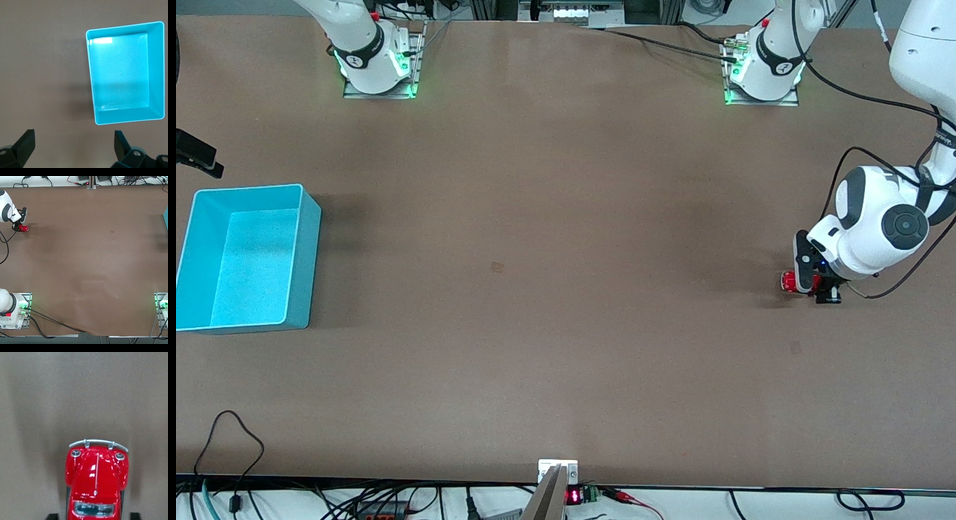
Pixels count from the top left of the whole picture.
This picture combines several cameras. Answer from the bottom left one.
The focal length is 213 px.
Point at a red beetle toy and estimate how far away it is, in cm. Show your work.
Position in the image: (93, 518)
Edge pixels: (67, 505), (121, 507)
Size in the image = sqrt((121 - 67)^2 + (507 - 505)^2) = 54 px
Physical size ≈ 3.8 cm
Distance from the camera = focal length * physical size / size in the image = 213 * 3.8 / 54 = 15.0 cm
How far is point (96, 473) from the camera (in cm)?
14.6
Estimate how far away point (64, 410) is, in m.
0.162
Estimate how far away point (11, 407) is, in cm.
16.1
